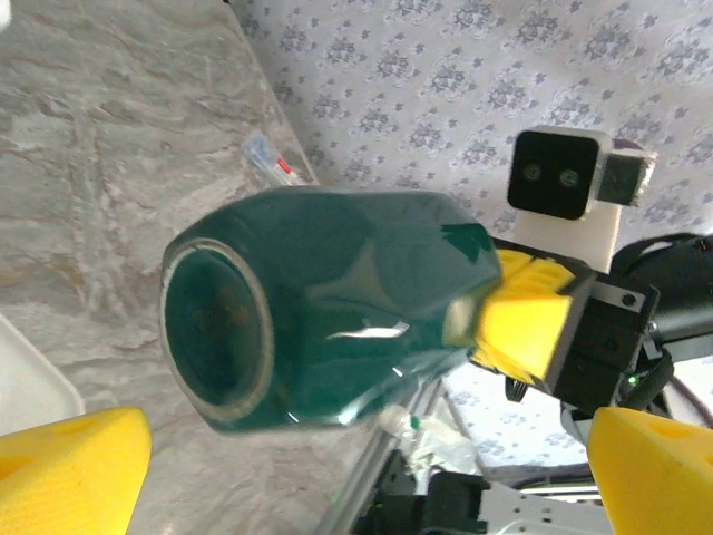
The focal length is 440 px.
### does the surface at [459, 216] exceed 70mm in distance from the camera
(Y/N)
Y.

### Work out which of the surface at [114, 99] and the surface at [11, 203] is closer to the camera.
surface at [11, 203]

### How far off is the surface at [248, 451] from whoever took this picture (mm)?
436

